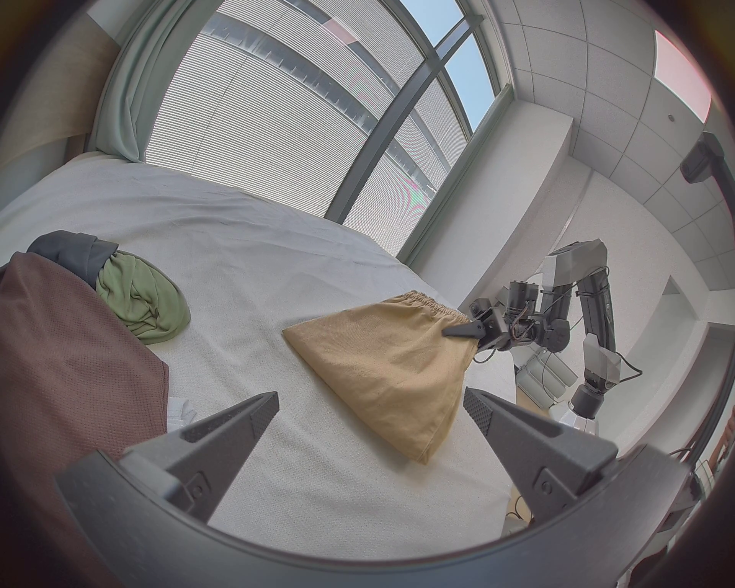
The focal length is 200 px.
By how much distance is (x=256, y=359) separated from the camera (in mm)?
219

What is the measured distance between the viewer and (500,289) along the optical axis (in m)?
2.25

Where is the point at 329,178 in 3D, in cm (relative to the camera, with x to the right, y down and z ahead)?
(-28.1, -86.2, 132.9)

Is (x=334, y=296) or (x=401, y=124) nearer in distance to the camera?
(x=334, y=296)

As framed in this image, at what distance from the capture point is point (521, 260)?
7.053 feet

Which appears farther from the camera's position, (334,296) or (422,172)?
(422,172)

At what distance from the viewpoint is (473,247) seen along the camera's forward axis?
1.92 metres

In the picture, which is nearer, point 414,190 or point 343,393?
point 343,393

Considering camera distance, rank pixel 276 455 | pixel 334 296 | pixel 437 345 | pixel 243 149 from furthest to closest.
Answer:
pixel 243 149, pixel 334 296, pixel 437 345, pixel 276 455

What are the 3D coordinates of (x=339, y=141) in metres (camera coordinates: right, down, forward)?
(-0.196, -1.075, 1.170)

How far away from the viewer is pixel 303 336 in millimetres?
273

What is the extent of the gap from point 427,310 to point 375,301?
24.1cm

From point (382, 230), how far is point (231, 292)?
1761mm

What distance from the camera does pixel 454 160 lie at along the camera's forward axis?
72.69 inches

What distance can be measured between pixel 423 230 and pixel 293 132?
1.59 m

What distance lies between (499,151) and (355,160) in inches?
67.15

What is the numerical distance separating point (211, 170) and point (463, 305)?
93.81 inches

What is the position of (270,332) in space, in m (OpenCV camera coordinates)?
(-0.140, 0.055, 0.266)

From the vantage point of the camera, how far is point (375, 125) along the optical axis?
4.071 ft

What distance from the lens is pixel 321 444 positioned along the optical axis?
0.18 m

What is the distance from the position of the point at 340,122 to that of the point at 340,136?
0.10 metres

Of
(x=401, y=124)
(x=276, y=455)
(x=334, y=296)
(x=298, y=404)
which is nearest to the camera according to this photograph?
(x=276, y=455)

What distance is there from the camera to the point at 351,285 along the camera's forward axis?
1.898 feet
